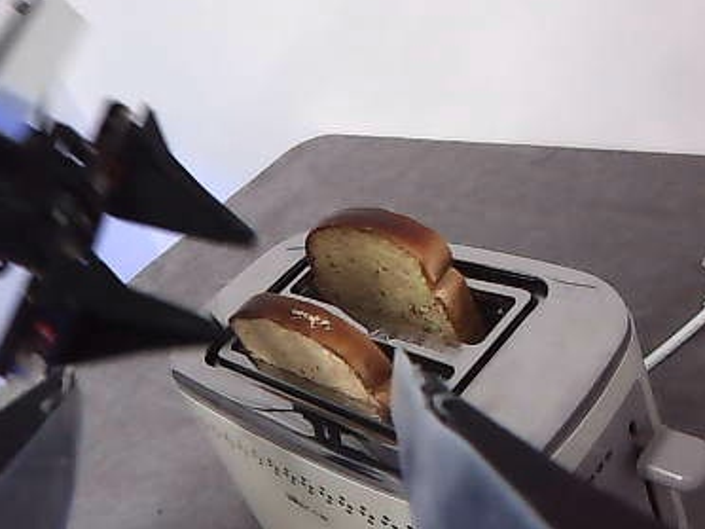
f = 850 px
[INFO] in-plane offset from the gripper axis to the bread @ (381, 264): 0.077 m right, 0.117 m down
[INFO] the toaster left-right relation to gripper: Right
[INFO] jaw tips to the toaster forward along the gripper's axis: 0.215 m
